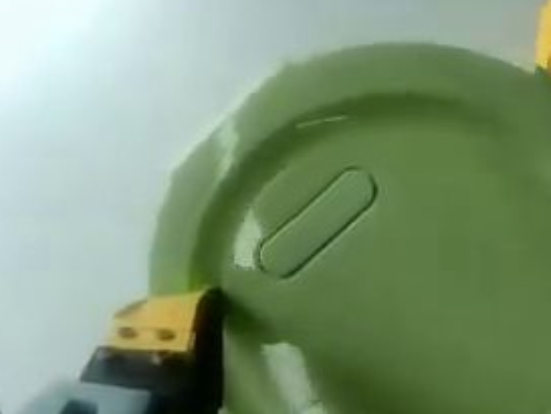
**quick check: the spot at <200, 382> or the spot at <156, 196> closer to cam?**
The spot at <200, 382>

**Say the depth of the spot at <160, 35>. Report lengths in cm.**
23.5 cm

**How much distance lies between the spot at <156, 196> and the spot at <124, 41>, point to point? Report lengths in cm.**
9.8 cm

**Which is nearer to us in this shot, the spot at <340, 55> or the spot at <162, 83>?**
The spot at <340, 55>

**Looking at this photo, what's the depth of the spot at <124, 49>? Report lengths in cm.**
24.3 cm

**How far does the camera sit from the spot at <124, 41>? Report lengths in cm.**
24.4 cm

